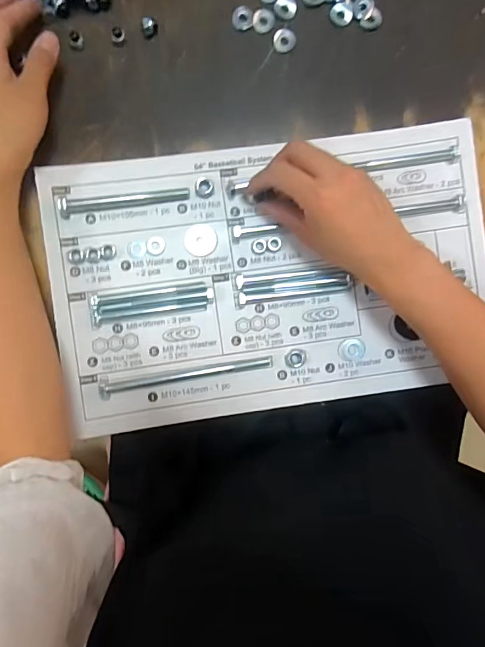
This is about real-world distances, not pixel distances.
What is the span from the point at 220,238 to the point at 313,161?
109 mm

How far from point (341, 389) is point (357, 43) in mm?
326

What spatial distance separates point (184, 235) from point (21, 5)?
8.98 inches

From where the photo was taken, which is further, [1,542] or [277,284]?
[277,284]

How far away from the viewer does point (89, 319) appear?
14.74 inches

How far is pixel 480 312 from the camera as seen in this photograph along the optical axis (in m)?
0.33

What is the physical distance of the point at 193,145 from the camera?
0.39 metres

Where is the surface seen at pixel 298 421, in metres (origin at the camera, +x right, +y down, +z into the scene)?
(0.057, 0.101, 0.443)

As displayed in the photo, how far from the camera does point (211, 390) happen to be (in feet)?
1.28

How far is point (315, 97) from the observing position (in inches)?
15.62

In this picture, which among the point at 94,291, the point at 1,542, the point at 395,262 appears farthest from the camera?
the point at 94,291

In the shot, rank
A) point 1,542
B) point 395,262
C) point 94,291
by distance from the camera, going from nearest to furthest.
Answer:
point 1,542 → point 395,262 → point 94,291

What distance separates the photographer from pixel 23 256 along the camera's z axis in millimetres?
329

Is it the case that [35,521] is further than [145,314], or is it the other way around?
[145,314]

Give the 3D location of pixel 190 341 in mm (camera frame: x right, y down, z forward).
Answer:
(-48, 16, 388)

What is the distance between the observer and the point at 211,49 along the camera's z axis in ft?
1.27

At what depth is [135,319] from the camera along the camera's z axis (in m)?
0.38

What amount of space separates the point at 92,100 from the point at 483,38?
0.37 m

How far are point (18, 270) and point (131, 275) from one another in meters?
0.09

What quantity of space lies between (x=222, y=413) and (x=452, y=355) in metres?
0.20

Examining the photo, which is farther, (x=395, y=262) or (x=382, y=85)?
(x=382, y=85)

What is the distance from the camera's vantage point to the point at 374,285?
351 millimetres

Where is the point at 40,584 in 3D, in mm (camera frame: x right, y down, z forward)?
(-112, 143, 236)
